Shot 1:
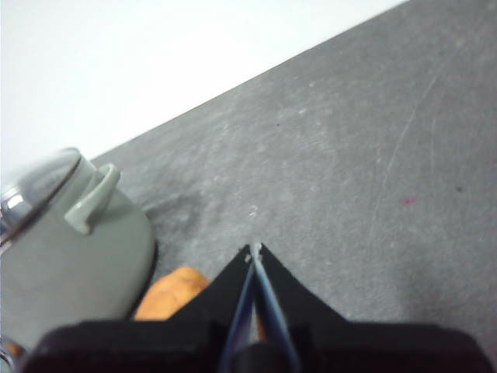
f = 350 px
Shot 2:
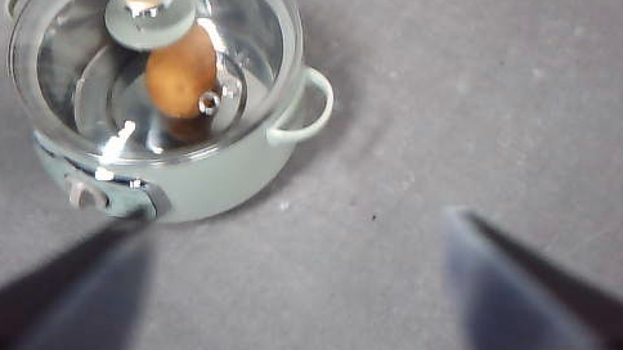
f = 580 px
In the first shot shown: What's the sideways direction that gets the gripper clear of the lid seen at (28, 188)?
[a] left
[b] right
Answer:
b
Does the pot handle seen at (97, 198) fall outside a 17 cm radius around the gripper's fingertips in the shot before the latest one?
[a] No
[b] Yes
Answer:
b
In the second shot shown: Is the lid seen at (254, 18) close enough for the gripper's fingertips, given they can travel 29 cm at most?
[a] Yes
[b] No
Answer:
b
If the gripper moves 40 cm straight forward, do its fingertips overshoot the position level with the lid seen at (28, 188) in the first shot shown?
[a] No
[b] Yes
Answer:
b
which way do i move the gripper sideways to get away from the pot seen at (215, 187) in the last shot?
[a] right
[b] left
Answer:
a
